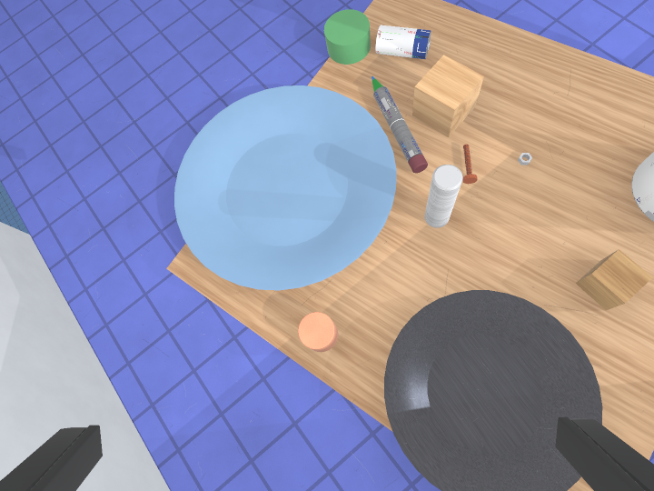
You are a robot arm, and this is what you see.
> I'd like the distance from the camera to the spot at (507, 88).
Its depth is about 40.2 centimetres.
> I'd like the distance from the camera to the spot at (272, 315).
Its depth is about 36.2 centimetres.
> I'd like the distance from the camera to the nut @ (527, 156).
Its depth is about 37.4 centimetres.
> I'd like the distance from the camera to the plate @ (488, 393).
Its depth is about 31.6 centimetres.
> I'd like the distance from the camera to the cylinder @ (442, 195).
Its depth is about 30.6 centimetres.
> I'd like the distance from the camera to the block @ (614, 280).
Its depth is about 30.6 centimetres.
